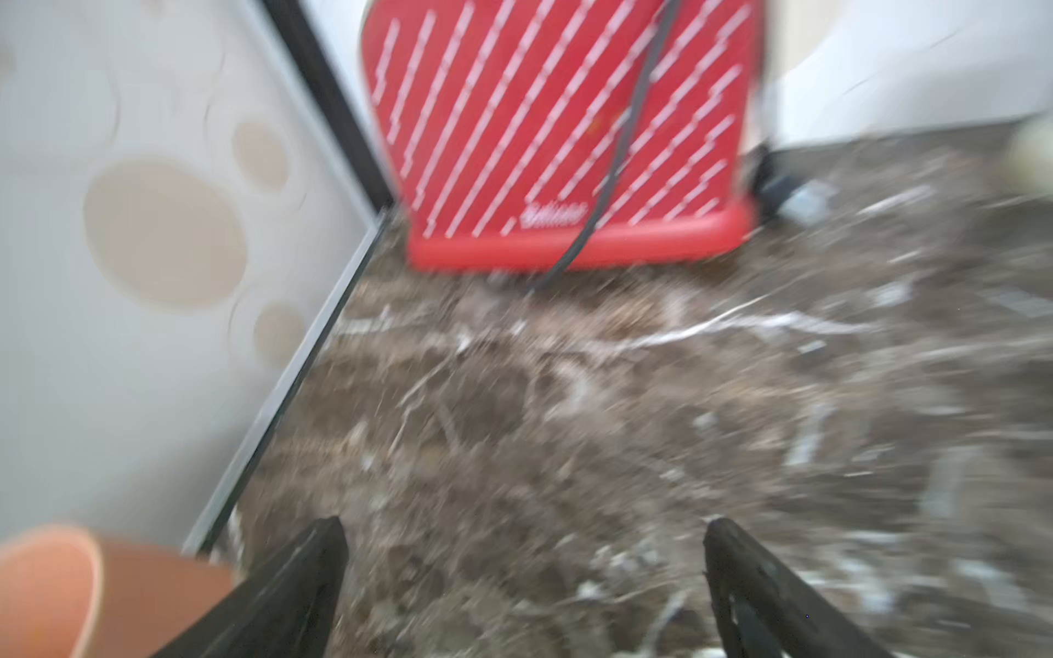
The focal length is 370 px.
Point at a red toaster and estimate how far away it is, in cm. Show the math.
Pixel: (558, 131)
Edges: (378, 136), (743, 136)
Apparent size = 743 - 378 = 365 px
True size ~ 23.9 cm
Distance = focal length * true size / apparent size = 370 * 23.9 / 365 = 24.2 cm
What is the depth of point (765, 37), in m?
0.200
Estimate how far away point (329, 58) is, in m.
0.380
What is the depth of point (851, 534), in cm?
16.7
